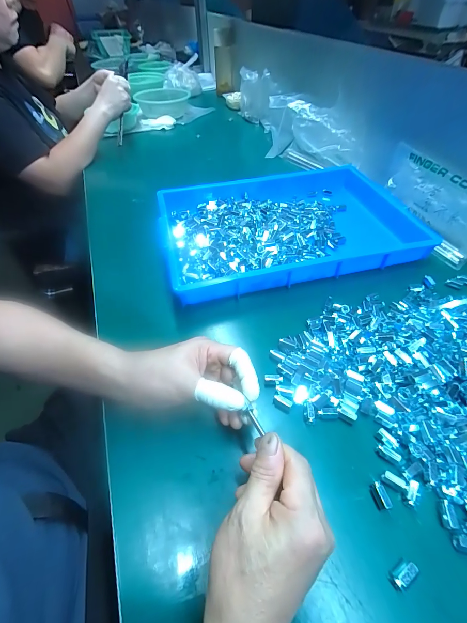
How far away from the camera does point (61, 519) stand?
32.1cm

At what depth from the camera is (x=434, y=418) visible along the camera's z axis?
29.2 centimetres

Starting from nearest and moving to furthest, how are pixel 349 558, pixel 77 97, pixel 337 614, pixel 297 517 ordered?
pixel 297 517 < pixel 337 614 < pixel 349 558 < pixel 77 97

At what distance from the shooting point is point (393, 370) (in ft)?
1.063

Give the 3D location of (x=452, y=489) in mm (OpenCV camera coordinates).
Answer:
(198, 161, 260)

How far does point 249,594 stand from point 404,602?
14.2cm

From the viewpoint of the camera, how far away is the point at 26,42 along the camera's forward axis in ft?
3.389

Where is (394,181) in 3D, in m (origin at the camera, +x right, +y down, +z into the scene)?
(0.315, -0.253, 0.562)

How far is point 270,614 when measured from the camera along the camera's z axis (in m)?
0.175

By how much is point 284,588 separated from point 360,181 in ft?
2.135

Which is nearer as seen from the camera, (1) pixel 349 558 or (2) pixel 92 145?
(1) pixel 349 558

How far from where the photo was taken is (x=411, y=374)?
0.316 m

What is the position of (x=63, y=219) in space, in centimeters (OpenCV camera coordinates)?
(-49.0, -26.4, 83.0)

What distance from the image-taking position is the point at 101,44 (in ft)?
5.720

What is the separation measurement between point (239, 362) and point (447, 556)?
0.235 metres

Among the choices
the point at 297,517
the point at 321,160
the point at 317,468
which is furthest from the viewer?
the point at 321,160

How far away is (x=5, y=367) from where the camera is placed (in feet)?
1.058

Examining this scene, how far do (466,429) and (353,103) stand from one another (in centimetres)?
68.8

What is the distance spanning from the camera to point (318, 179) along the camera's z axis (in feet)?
2.010

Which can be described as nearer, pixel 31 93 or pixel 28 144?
pixel 28 144

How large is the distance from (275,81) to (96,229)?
26.26 inches

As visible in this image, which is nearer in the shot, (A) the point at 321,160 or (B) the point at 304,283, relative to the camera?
(B) the point at 304,283

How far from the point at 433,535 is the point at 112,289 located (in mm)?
1010
